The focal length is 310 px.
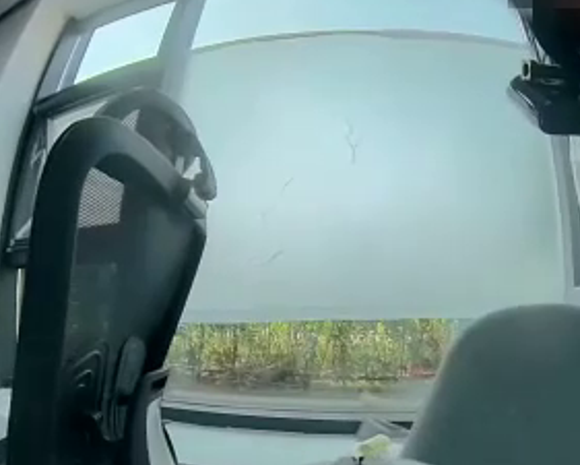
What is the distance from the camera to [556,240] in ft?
2.94

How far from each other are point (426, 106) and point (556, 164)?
0.55m

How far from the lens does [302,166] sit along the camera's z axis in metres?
1.19

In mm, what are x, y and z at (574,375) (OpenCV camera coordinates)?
(283, 131, 207)

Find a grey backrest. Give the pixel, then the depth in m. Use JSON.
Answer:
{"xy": [578, 416], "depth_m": 0.187}

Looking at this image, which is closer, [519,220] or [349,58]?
[519,220]

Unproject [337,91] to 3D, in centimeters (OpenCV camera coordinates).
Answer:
(17.4, -56.9, 123.4)

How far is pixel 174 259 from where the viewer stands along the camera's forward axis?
23.95 inches

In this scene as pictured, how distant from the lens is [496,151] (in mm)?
1025

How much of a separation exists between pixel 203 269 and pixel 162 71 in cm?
93.4

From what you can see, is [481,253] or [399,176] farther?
[399,176]

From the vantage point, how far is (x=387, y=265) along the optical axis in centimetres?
102.9

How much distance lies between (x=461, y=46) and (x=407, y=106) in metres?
0.42

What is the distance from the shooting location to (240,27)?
1.46m

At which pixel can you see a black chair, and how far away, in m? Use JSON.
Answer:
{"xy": [106, 354], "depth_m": 0.461}

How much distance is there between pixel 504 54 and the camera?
111.5 centimetres

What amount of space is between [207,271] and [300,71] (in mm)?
900

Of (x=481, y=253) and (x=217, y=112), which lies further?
(x=217, y=112)

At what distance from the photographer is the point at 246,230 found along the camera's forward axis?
1186 mm
